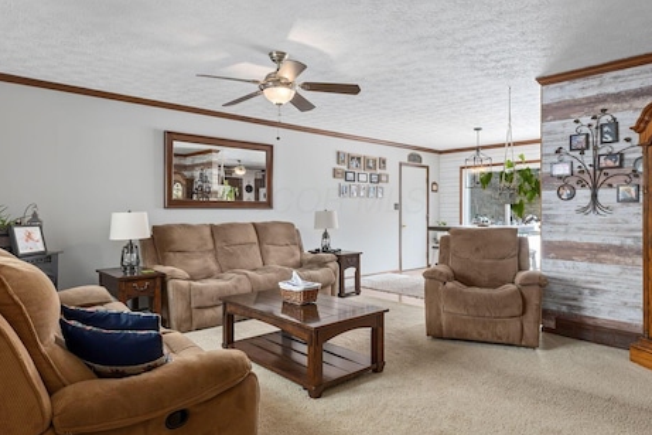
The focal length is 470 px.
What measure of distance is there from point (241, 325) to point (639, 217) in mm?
3680

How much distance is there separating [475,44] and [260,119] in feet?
11.1

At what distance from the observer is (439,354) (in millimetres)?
3711

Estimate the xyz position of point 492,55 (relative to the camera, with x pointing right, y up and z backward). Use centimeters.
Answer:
(130, 125, -359)

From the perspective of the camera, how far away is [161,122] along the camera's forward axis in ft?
17.5

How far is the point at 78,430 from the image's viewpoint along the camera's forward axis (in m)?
1.55

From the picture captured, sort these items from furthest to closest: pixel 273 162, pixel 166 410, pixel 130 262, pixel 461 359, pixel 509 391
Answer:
1. pixel 273 162
2. pixel 130 262
3. pixel 461 359
4. pixel 509 391
5. pixel 166 410

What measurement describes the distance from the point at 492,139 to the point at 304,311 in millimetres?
5534

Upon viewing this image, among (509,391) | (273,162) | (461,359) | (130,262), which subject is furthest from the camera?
(273,162)

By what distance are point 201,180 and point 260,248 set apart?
108cm

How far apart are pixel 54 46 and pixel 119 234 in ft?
5.35

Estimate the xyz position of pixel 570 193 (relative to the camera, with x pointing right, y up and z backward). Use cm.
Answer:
(221, 22, -421)

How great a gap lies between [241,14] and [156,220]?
3123 millimetres

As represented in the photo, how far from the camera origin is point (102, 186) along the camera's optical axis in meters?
4.94

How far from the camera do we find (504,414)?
8.85 ft

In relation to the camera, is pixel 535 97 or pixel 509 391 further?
pixel 535 97

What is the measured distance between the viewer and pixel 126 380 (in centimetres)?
171

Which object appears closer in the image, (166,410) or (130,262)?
(166,410)

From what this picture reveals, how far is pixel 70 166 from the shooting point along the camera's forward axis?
15.4 feet

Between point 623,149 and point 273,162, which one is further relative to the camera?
point 273,162

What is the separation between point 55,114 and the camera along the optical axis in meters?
4.60

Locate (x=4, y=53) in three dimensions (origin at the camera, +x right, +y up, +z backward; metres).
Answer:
(-2.48, 1.27, -3.65)

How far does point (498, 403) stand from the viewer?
2.84 m
